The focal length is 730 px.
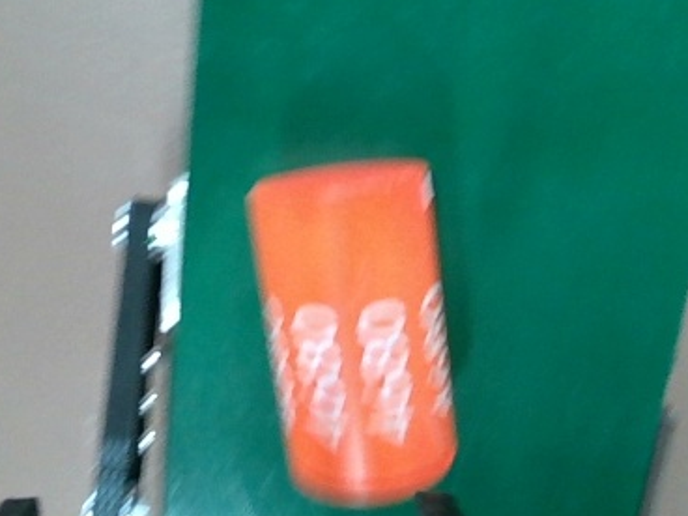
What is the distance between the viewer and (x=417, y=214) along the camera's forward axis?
182 millimetres

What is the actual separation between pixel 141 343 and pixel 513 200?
5.01 inches

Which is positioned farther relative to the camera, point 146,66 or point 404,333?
point 146,66

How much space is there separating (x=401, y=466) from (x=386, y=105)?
0.097 m

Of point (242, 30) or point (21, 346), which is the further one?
point (21, 346)

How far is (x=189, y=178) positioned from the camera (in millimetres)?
208

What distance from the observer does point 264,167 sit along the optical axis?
0.207 meters

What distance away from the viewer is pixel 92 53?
0.264m

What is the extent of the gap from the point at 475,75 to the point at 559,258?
0.057 meters

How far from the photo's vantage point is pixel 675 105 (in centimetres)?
20.2

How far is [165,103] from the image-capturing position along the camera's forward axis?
0.269m

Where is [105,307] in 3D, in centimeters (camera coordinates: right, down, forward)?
(-9.7, 2.0, 28.7)

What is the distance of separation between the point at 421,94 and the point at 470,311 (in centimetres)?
6.4

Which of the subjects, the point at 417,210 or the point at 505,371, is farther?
the point at 505,371

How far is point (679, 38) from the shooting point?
198 mm

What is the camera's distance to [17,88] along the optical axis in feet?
0.873

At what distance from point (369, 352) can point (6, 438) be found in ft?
0.656

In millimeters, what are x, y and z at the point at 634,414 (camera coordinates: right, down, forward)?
(86, 46, 223)

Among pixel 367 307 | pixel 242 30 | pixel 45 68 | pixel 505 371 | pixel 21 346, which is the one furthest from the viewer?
pixel 21 346

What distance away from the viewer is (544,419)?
0.225 meters

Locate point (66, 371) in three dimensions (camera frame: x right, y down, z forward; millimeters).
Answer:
(-116, 47, 293)

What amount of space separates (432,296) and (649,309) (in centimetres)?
7.0

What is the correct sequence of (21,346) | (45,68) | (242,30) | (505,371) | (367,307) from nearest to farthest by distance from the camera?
1. (367,307)
2. (242,30)
3. (505,371)
4. (45,68)
5. (21,346)
